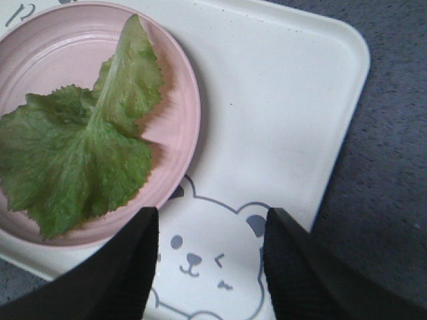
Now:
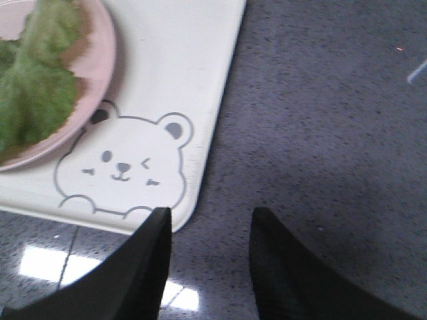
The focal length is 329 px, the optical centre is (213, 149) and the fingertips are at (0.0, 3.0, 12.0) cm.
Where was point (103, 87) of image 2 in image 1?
[181, 159]
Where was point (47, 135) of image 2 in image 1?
[115, 207]
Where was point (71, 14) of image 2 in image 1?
[152, 74]
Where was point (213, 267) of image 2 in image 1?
out of view
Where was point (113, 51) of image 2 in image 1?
[195, 117]
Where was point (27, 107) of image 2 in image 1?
[96, 174]
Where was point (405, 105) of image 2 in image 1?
out of view
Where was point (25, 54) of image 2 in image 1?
[100, 115]
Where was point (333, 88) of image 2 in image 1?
out of view
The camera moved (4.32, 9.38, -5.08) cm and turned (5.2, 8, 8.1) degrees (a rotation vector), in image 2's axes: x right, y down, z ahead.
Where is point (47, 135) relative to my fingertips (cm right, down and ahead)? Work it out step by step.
Match in image 1: (115, 207)
Lens distortion: small
Corrected for the turn = (115, 207) rotated by (-5.2, -8, -8.1) degrees = (72, 260)
Disparity in y = 260 − 135 = 125 px
Pixels from centre = 260 − 149 = 111 px
Depth = (focal length × move down − pixels from centre × move ahead) ÷ disparity = (329 × 9.38 − 111 × (-5.08)) ÷ 125 = (3086.02 − (-563.88)) ÷ 125 = 3649.9 ÷ 125 = 29.2 cm
Right of the camera = (x − centre x) × depth ÷ focal length = (47 − 213) × 29.2 ÷ 329 = -14.7 cm
Down from the camera = (y − centre y) × depth ÷ focal length = (135 − 149) × 29.2 ÷ 329 = -1.2 cm
Offset = (right, down, depth) − fingertips = (-14.7, -1.2, 29.2) − (0.0, 3.0, 12.0) = (-14.7, -4.2, 17.2) cm
Between the fingers? no
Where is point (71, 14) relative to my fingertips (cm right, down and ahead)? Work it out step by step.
Match in image 1: (152, 74)
Lens distortion: small
Corrected for the turn = (152, 74) rotated by (-5.2, -8, -8.1) degrees = (96, 115)
Disparity in y = 115 − 14 = 101 px
Pixels from centre = 115 − 149 = -34 px
Depth = (focal length × move down − pixels from centre × move ahead) ÷ disparity = (329 × 9.38 − (-34) × (-5.08)) ÷ 101 = (3086.02 − 172.72) ÷ 101 = 2913.3 ÷ 101 = 28.8 cm
Right of the camera ≈ -12.3 cm
Down from the camera ≈ -11.8 cm
Offset = (right, down, depth) − fingertips = (-12.3, -11.8, 28.8) − (0.0, 3.0, 12.0) = (-12.3, -14.8, 16.8) cm
Between the fingers? no
